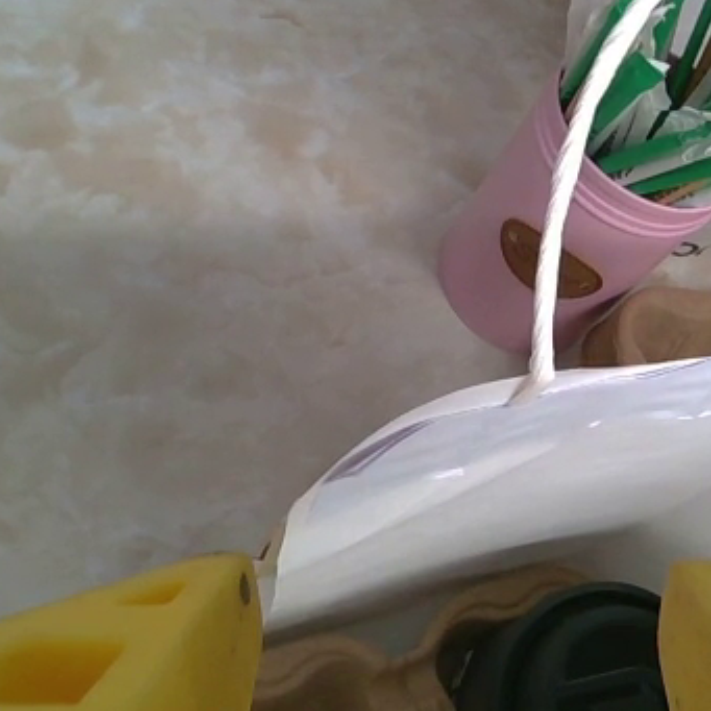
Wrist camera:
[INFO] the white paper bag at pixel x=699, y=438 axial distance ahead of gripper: 5.3 in.
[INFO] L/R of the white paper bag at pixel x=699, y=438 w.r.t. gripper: Right.
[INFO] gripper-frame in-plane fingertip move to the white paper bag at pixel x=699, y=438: 2.8 in to the right / 3.0 in down.
